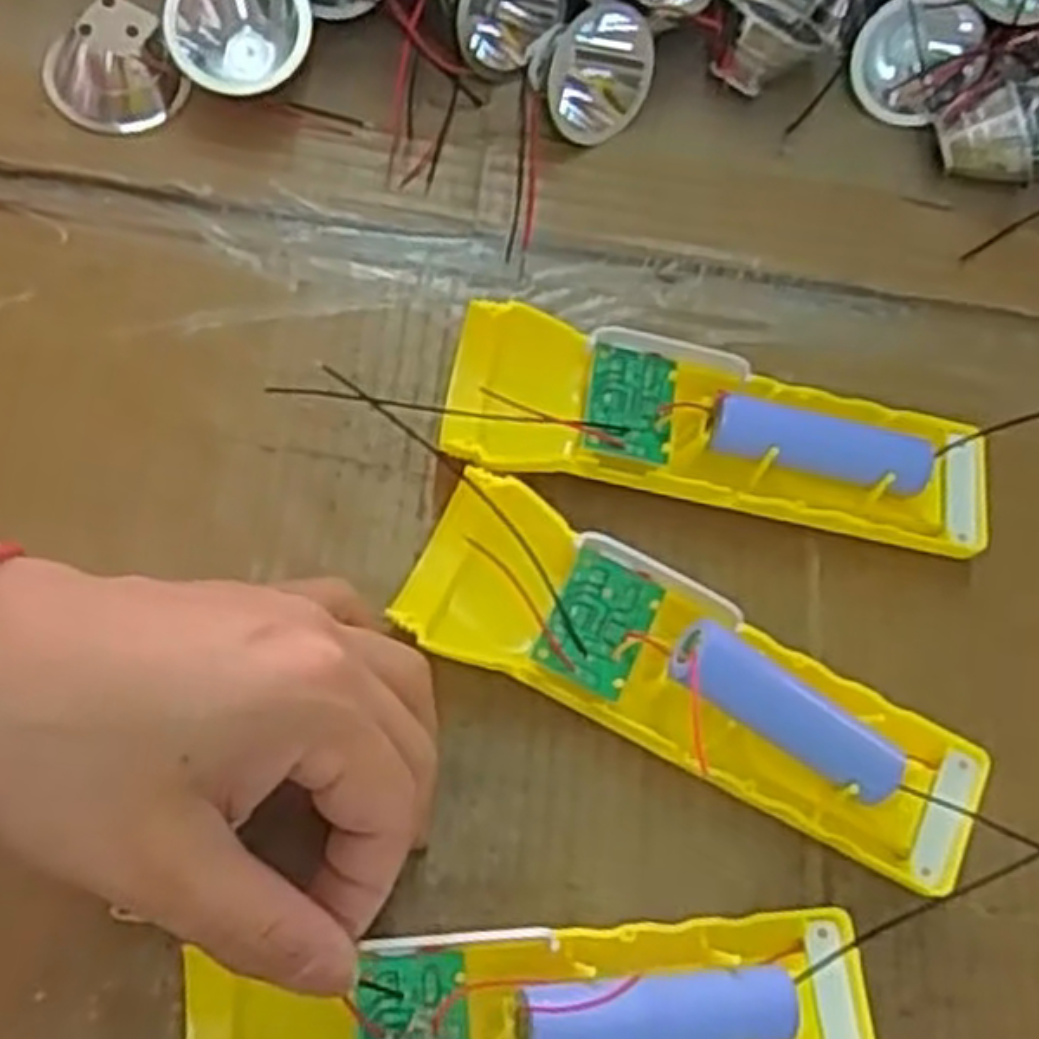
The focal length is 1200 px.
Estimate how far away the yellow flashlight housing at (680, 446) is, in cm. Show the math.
Edge pixels: (449, 373), (988, 481)
True size ≈ 15.7 cm
Size in pixels = √((988 − 449)² + (481 − 373)²) = 550 px
Distance = focal length × true size ÷ size in pixels = 1200 × 15.7 ÷ 550 = 34.3 cm
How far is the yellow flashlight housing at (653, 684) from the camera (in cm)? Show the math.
Edge pixels: (425, 544), (975, 817)
True size ≈ 15.9 cm
Size in pixels = √((975 − 425)² + (817 − 544)²) = 614 px
Distance = focal length × true size ÷ size in pixels = 1200 × 15.9 ÷ 614 = 31.1 cm
